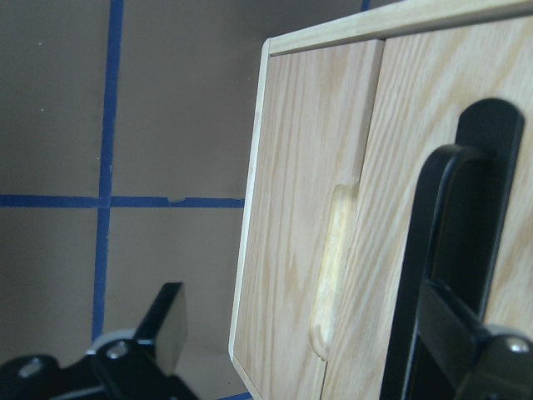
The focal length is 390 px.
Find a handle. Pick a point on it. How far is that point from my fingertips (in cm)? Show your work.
Where the fingertips would meet: at (301, 293), depth ≈ 15.9 cm
Handle: at (330, 285), depth ≈ 25.6 cm
Forward = object depth − fingertip depth = 25.6 − 15.9 = 9.7 cm
Right of the fingertips ≈ 2.6 cm
Down from the fingertips ≈ 1.8 cm
Distance = √(forward² + right² + down²) = √(9.7² + 2.6² + 1.8²) = 10.2 cm
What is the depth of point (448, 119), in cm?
18.4
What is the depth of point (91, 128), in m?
0.320
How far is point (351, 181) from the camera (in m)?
0.239
